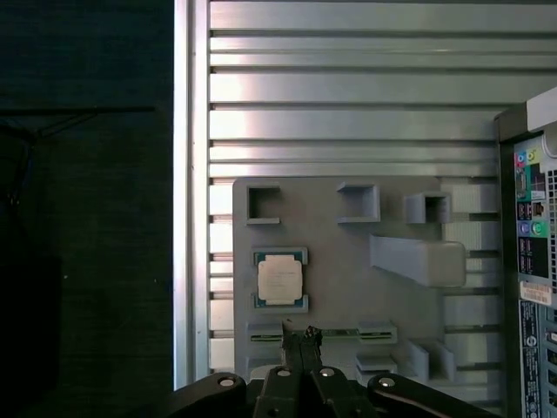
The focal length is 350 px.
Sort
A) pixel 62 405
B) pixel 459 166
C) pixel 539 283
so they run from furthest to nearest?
pixel 62 405 > pixel 459 166 > pixel 539 283

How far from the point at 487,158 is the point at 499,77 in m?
0.090

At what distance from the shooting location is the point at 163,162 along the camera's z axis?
47.08 inches

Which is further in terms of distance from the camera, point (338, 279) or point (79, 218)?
point (79, 218)

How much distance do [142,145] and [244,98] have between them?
0.945 metres

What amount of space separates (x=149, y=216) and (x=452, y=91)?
1046mm

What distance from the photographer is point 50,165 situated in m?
1.194

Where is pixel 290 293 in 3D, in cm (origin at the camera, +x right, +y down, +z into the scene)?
(1.3, 7.9, 33.9)

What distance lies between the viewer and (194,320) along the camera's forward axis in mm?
361

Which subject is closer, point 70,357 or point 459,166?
point 459,166

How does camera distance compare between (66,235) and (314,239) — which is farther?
(66,235)

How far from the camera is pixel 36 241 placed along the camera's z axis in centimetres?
118.2

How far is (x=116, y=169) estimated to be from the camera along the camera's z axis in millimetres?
1195

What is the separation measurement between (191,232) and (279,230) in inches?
3.68

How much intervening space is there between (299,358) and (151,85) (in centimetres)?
126.3

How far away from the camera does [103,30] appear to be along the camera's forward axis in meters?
1.209

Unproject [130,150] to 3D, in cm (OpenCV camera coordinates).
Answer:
(-51.3, -22.1, 119.6)

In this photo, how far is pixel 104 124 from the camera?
1199mm

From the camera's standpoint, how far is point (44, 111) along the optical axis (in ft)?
3.191

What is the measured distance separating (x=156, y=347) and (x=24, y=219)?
63.9cm

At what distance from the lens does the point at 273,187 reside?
32.5 centimetres

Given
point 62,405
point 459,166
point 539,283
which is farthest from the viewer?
point 62,405

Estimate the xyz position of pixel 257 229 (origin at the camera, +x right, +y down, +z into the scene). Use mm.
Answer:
(-21, 16, 356)
